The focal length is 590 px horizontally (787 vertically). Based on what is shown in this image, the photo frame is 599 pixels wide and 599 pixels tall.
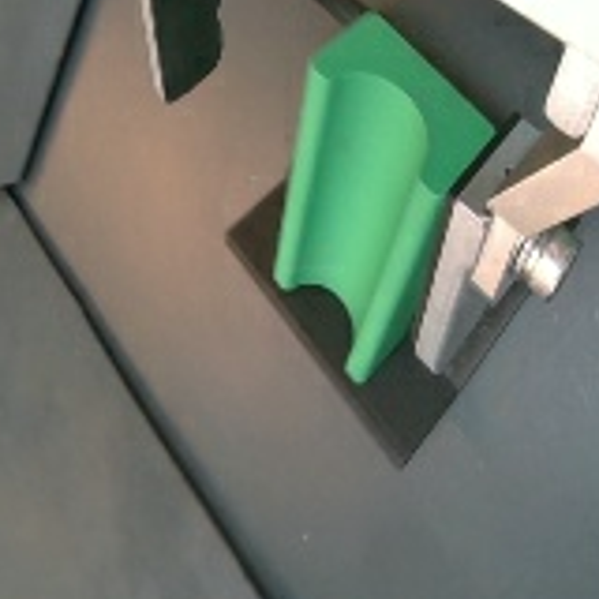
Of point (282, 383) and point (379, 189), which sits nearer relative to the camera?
point (379, 189)

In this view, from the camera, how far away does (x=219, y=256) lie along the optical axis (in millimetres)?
340

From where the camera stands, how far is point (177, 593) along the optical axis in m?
0.333

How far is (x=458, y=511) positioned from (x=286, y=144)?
0.165m

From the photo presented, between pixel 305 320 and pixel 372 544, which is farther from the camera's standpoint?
pixel 372 544

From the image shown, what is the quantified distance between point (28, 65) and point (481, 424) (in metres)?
0.325

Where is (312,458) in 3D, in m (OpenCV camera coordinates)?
(0.007, 0.065, 0.321)

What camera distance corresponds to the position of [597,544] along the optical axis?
257 millimetres

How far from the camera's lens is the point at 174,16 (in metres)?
0.149

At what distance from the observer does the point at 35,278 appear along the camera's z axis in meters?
0.397

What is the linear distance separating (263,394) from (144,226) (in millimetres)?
113

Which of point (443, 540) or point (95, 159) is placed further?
point (95, 159)

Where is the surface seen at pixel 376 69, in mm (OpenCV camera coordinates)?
(26, -59, 202)

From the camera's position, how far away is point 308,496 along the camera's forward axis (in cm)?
32.5

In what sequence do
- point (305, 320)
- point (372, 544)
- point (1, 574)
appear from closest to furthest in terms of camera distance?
point (305, 320) → point (372, 544) → point (1, 574)

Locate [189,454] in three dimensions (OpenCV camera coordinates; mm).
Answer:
(-70, 73, 364)

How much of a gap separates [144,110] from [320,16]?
4.89 inches

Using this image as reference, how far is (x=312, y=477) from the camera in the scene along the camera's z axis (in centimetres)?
32.3

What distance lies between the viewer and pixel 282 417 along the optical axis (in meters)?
0.328

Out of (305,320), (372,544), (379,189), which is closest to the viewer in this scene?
(379,189)

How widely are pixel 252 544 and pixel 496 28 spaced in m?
0.245

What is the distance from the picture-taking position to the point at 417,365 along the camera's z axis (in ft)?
0.903

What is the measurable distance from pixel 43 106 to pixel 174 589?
0.833 feet
